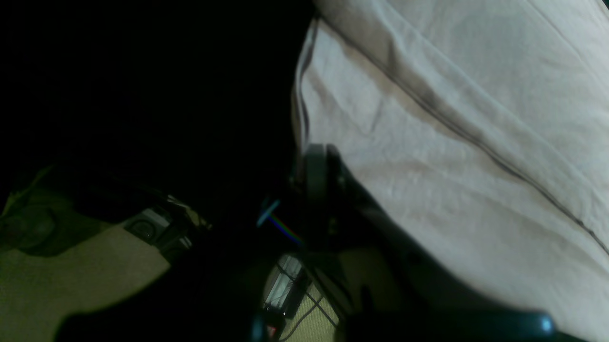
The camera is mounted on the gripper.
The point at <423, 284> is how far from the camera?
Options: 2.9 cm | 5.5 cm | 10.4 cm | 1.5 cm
5.5 cm
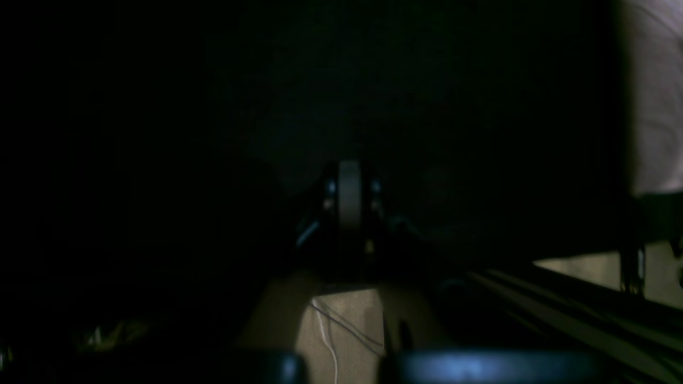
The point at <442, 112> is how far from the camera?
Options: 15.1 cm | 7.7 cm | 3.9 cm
15.1 cm
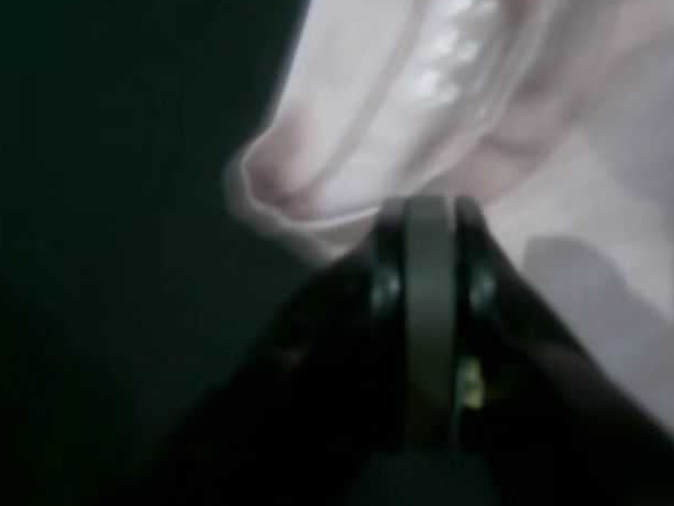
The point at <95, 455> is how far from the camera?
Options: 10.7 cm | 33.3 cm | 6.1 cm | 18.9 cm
33.3 cm
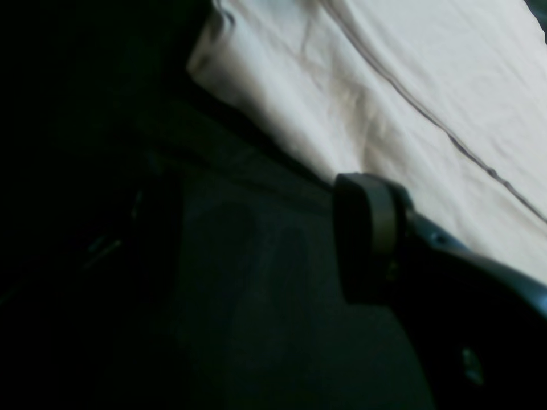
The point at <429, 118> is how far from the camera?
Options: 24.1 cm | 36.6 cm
24.1 cm
